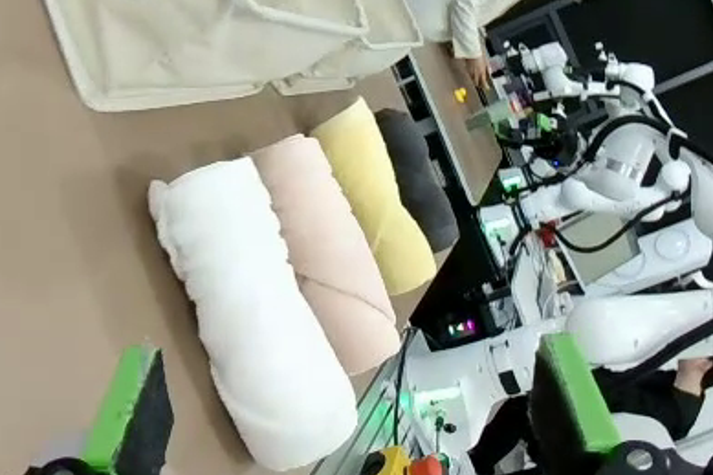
Is the white towel at [279, 380] farther from the camera than the yellow towel at [352, 142], or is it the other way around? Reply in plain English. Comparing the yellow towel at [352, 142] and the white towel at [279, 380], the more distant object is the yellow towel.
Teleop here, how wide is the white towel at [279, 380] so I can set the jaws in cm? Reply in plain English. For the white towel at [279, 380], the width is 7.2 centimetres.
How much does the white towel at [279, 380] measure along its longest side in cm? Reply in plain English. The real-world length of the white towel at [279, 380] comes to approximately 20.6 centimetres.
